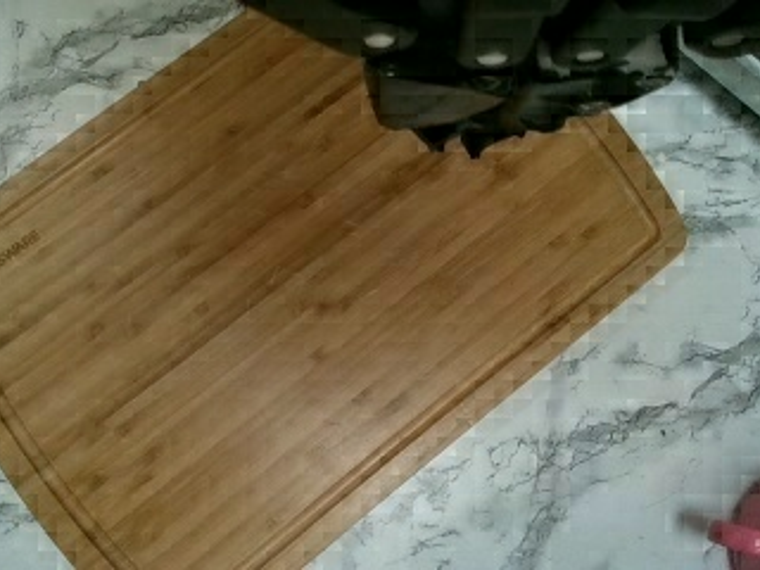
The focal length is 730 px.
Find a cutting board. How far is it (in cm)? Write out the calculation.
Pixel: (286, 331)
Endpoints: (150, 80), (431, 460)
Apparent size = √((431 − 150)² + (460 − 80)²) = 473 px
Actual size ≈ 29.6 cm
Depth = focal length × actual size ÷ apparent size = 730 × 29.6 ÷ 473 = 45.7 cm
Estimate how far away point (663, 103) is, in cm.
48.1
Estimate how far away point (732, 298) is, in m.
0.453
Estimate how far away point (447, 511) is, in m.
0.428
